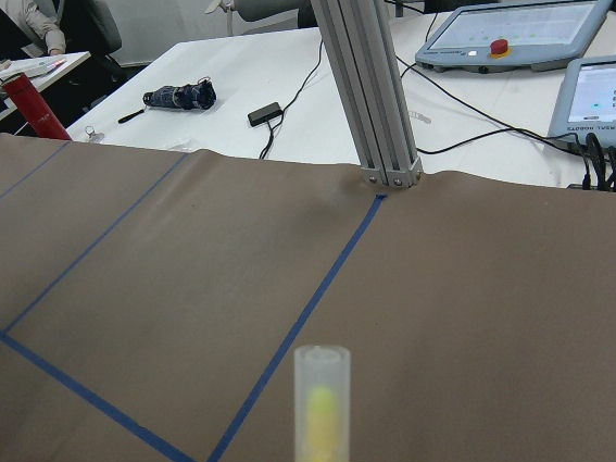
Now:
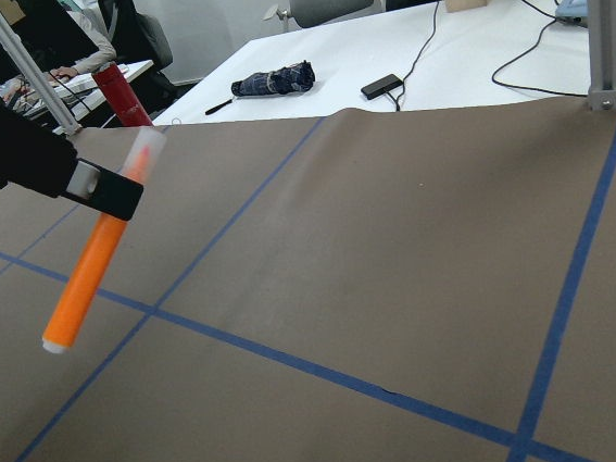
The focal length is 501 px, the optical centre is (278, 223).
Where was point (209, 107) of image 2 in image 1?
[121, 115]
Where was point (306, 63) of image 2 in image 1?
[207, 83]
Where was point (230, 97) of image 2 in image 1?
[143, 107]
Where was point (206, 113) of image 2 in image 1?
[119, 122]
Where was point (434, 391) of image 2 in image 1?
[168, 426]
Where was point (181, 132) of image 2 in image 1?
[76, 150]
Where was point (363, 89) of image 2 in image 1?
[249, 115]
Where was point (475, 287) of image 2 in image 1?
[227, 338]
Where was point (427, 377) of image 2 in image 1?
[168, 414]
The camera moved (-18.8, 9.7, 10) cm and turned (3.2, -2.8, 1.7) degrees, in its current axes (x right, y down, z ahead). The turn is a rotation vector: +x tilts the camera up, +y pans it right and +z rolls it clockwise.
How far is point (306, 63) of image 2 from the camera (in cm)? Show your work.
Match in image 1: (207, 83)
Lens distortion: small
Corrected for the turn = (207, 83) rotated by (-3.2, 2.8, -1.7) degrees = (229, 115)
Shift in x = 229 - 306 = -77 px
Pixels from centre = 229 - 278 = -49 px
Depth = (focal length * move right - pixels from centre * move ahead) / shift = (501 * (-18.8) - (-49) * 10) / (-77) = (-9418.8 - (-490)) / (-77) = -8928.8 / (-77) = 116.0 cm
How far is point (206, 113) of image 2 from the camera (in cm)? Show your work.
Match in image 1: (119, 122)
Lens distortion: small
Corrected for the turn = (119, 122) rotated by (-3.2, 2.8, -1.7) degrees = (144, 156)
Shift in x = 144 - 206 = -62 px
Pixels from centre = 144 - 278 = -134 px
Depth = (focal length * move right - pixels from centre * move ahead) / shift = (501 * (-18.8) - (-134) * 10) / (-62) = (-9418.8 - (-1340)) / (-62) = -8078.8 / (-62) = 130.3 cm
